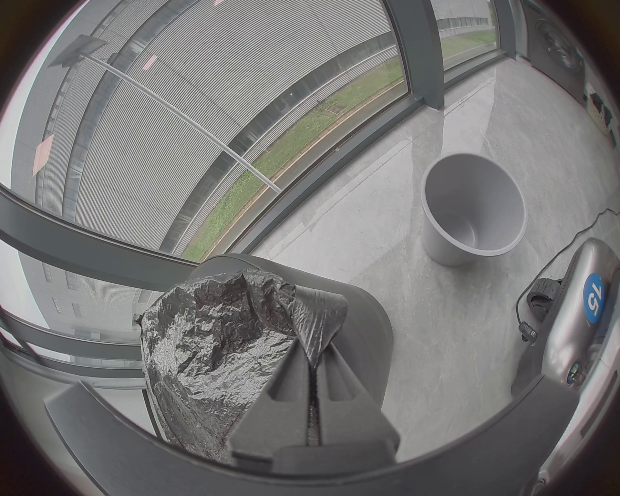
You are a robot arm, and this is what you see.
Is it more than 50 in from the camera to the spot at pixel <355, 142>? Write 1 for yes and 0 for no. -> 0
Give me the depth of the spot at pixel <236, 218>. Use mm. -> around 768 mm
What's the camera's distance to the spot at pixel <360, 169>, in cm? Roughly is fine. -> around 63 cm
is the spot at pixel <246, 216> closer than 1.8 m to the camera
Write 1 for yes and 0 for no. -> 1
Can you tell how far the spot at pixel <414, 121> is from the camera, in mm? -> around 556 mm
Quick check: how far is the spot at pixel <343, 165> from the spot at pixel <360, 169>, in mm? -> around 77 mm
